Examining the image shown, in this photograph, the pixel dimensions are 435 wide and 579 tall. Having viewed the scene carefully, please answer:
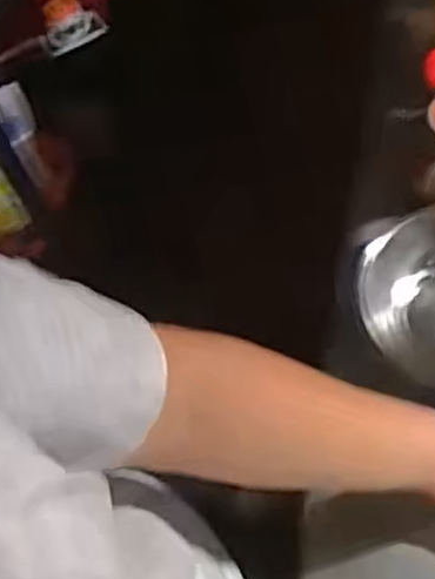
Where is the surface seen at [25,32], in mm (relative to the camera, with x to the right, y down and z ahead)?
(-353, -471, 1666)

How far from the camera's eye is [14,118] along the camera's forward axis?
1.608 m

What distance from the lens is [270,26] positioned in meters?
1.402

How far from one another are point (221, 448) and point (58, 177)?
47.60 inches

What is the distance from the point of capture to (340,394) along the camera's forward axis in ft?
1.844

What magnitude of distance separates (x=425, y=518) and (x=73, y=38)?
119.2cm

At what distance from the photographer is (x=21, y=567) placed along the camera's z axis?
0.273 m

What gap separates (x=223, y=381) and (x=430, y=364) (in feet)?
1.085

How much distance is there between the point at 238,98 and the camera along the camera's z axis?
1.512m

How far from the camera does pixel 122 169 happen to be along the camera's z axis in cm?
164.2

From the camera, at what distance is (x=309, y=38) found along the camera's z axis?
142.0 centimetres

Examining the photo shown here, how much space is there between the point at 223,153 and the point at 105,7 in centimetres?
31.8

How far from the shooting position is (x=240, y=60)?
1474 mm

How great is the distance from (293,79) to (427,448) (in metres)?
0.978

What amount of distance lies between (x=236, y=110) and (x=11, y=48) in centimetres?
45.2

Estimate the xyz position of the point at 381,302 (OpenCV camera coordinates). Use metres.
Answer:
(0.162, 0.013, 0.804)

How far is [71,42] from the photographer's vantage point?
1.605 metres

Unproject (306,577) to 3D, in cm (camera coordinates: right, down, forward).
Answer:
(7.9, 25.7, 70.5)
